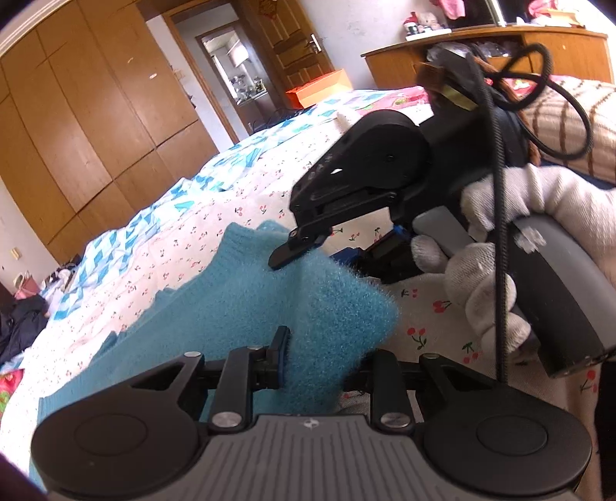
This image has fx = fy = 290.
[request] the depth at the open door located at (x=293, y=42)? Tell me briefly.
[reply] 82.1 in or so.
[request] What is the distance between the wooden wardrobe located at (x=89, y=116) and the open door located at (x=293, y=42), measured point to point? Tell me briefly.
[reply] Around 74.8 in.
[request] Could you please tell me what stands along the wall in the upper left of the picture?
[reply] It is a large brown wooden wardrobe or set of cabinets.
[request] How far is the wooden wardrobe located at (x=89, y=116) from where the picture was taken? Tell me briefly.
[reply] About 56.6 in.
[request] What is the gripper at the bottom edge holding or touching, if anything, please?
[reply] It is holding a folded piece of teal fabric between its fingers.
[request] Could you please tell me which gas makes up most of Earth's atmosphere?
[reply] Nitrogen makes up most of Earth's atmosphere.
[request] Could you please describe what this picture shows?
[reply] A tilted view of a bedroom shows black grippers, one held by a gloved hand, handling fabric on a bed with a patterned sheet.
